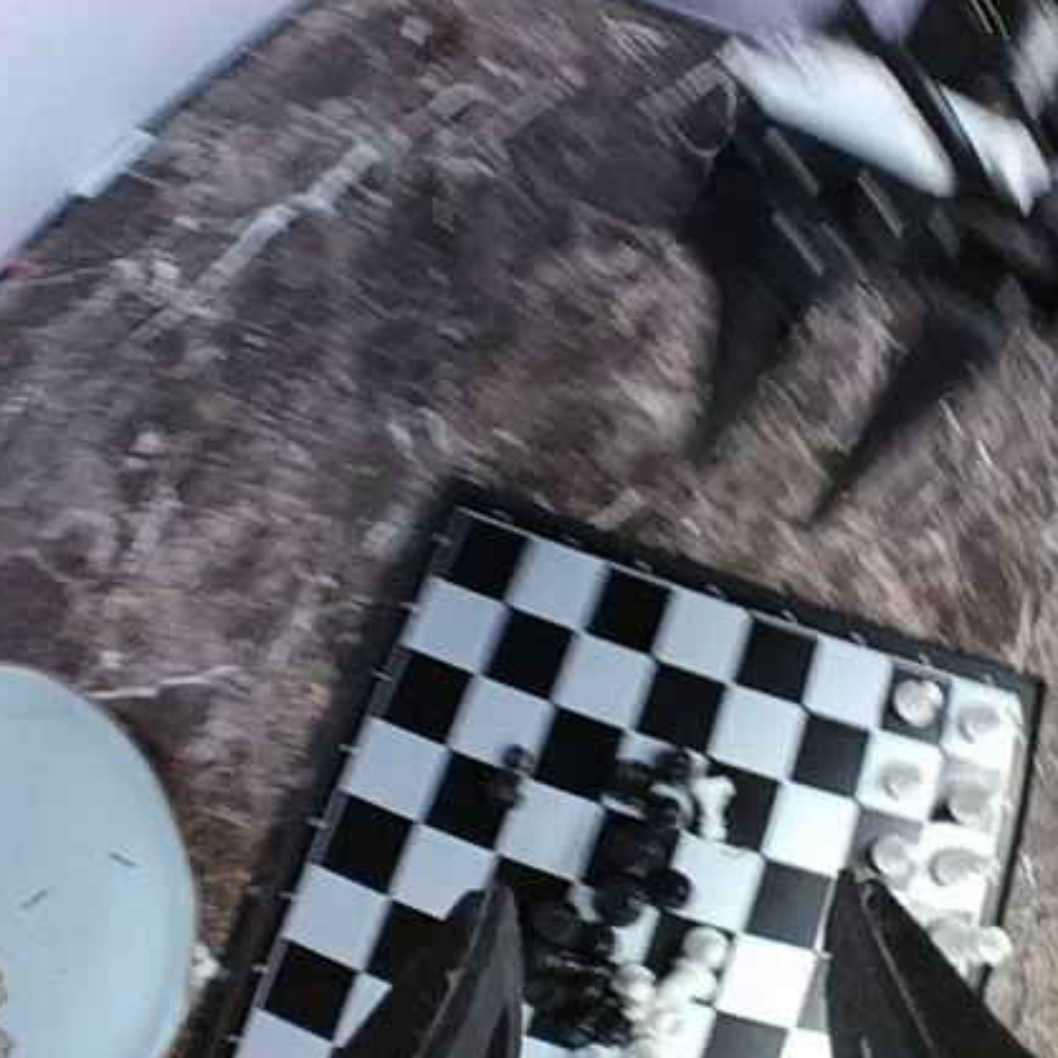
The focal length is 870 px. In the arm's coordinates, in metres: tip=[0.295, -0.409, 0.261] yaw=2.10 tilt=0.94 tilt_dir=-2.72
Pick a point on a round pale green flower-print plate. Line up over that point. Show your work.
Round pale green flower-print plate: at (21, 816)
Where the gripper would land: (583, 917)
Error right in the picture ≈ -0.240 m
Error up in the picture ≈ 0.012 m
Picture right, in the arm's axes = (cos(yaw), sin(yaw)) = (cos(2.10), sin(2.10)) = (-0.505, 0.863)
Picture up, in the arm's axes = (-sin(yaw), cos(yaw)) = (-0.863, -0.505)
Move = error right × picture right + error up × picture up = -0.240 × (-0.505, 0.863) + 0.012 × (-0.863, -0.505) = (0.111, -0.213) m
Target = tip + move = (0.295, -0.409) + (0.111, -0.213) = (0.406, -0.622) m
Length of the move = √(0.111² + (-0.213)²) = 0.240 m
Lined up to begin with (within 0.02 m)? 0.240 ≥ 0.02, so no
